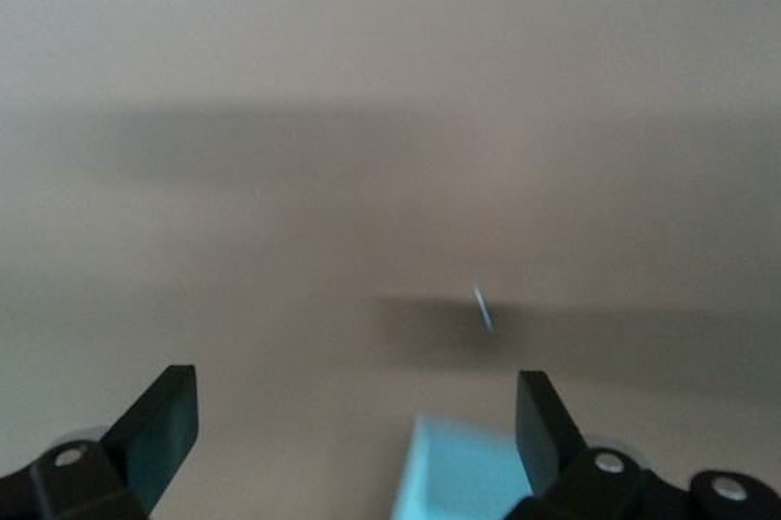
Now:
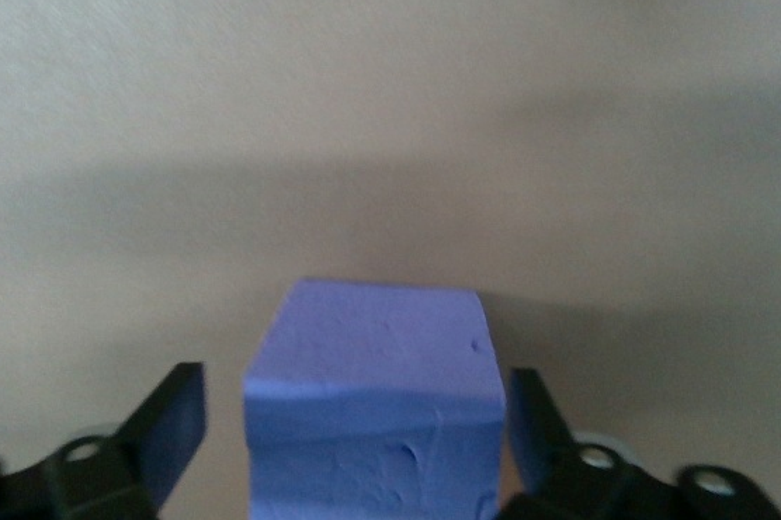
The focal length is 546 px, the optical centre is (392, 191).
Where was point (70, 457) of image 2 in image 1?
on the gripper
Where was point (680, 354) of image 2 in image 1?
[776, 284]
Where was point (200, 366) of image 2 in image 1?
on the gripper
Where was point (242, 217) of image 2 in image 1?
[415, 104]
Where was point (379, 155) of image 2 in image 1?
[551, 66]
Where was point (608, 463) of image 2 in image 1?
on the gripper
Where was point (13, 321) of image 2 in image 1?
[193, 167]
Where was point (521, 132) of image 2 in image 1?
[683, 65]
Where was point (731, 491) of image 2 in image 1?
on the gripper
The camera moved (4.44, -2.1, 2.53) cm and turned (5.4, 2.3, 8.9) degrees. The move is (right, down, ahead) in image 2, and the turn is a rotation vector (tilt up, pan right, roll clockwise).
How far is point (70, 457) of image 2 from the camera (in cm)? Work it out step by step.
Match in image 1: it moves with the camera, so can't triangulate
Depth ≈ 10.3 cm
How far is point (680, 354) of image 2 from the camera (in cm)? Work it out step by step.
Match in image 1: (776, 284)
Lens distortion: small
With the camera's turn undone = (776, 284) rotated by (-5.4, -2.3, -8.9) degrees = (763, 276)
Disparity in x = 763 - 680 = 83 px
Pixels from centre = 763 - 392 = 371 px
Depth = (focal length * move right - pixels from centre * move ahead) / disparity = (546 * 4.44 - 371 * 2.53) / 83 = (2424.24 - 938.63) / 83 = 1485.61 / 83 = 17.9 cm
